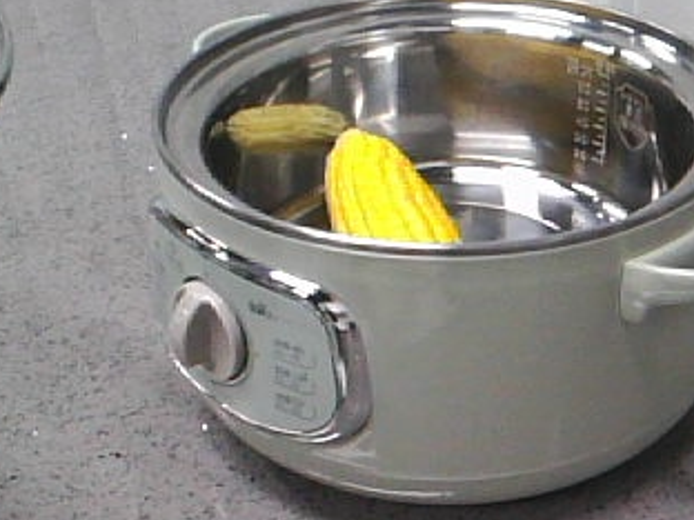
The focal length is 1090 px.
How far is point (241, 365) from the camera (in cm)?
39.6
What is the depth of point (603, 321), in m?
0.380
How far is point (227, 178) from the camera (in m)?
0.467
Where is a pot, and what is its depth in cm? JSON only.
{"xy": [501, 365], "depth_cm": 37.8}
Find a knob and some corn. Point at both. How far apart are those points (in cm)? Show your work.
Knob: pixel (205, 332), depth ≈ 39.7 cm
Corn: pixel (265, 127), depth ≈ 49.8 cm
Offset across the image ≈ 9.0 cm
Depth offset = 49.8 - 39.7 = 10.1 cm
Total distance = √(offset across the image² + depth offset²) = √(9.0² + 10.1²) = 13.5 cm
